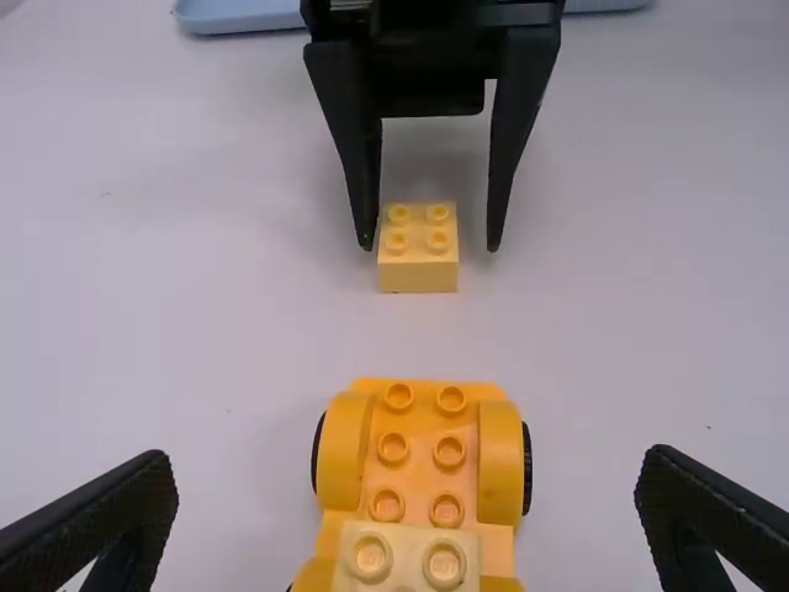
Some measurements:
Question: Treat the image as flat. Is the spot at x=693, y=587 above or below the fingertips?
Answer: below

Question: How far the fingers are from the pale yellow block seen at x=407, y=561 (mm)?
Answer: 27

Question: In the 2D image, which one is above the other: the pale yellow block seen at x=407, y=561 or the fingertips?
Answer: the fingertips

